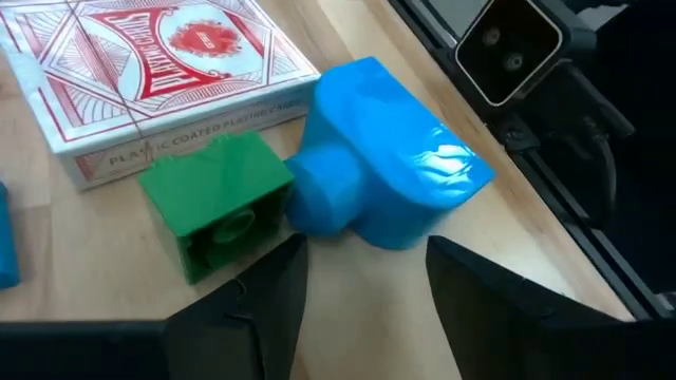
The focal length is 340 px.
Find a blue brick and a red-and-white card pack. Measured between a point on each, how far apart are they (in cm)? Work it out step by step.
Blue brick: pixel (396, 181), depth: about 10.1 cm
Red-and-white card pack: pixel (148, 73), depth: about 10.9 cm
Offset across the image: about 8.6 cm
Depth offset = 10.9 - 10.1 = 0.8 cm
Total distance = sqrt(offset across the image^2 + depth offset^2) = sqrt(8.6^2 + 0.8^2) = 8.6 cm
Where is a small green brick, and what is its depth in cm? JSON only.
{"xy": [217, 201], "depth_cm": 8.0}
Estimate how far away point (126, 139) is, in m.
0.098
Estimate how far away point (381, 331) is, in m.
0.107
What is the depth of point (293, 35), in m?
0.175
